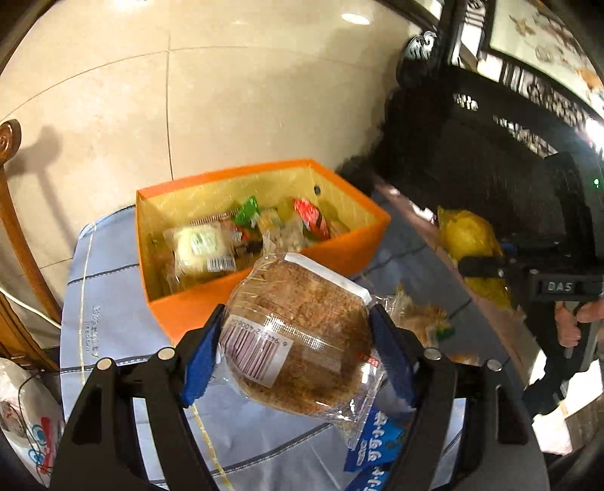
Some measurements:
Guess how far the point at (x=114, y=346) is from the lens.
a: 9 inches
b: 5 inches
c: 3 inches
a
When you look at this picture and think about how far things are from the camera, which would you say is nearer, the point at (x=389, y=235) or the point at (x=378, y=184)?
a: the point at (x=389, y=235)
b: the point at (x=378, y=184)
a
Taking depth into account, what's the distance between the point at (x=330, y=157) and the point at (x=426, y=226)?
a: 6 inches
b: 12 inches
b
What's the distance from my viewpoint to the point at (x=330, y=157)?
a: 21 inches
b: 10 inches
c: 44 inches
a
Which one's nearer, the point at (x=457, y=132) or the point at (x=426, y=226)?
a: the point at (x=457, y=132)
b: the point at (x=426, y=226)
a
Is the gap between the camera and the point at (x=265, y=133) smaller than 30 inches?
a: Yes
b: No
a
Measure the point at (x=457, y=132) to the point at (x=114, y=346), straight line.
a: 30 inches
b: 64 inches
a
